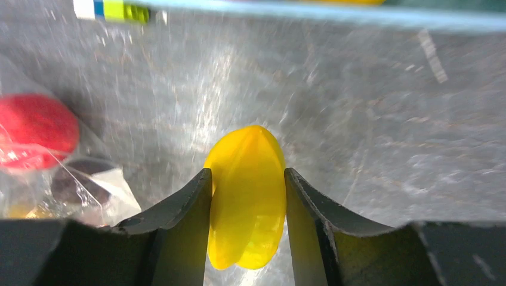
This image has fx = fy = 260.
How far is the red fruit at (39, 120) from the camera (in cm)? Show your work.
Physical span ≈ 7.3 cm
Endpoints: (39, 94), (39, 169)
Span in pixels = 169 - 94 = 75 px
Depth = focal length * physical span / span in pixels = 260 * 7.3 / 75 = 25.3 cm
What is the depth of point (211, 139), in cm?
25.8
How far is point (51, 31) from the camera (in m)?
0.27
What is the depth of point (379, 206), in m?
0.24
